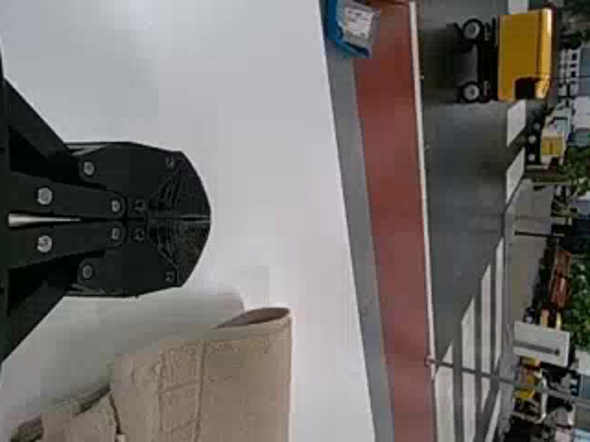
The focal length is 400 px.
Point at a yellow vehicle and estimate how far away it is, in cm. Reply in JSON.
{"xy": [513, 41], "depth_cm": 343.1}
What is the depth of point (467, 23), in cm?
358.9
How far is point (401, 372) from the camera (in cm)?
308.2
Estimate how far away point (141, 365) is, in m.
0.243
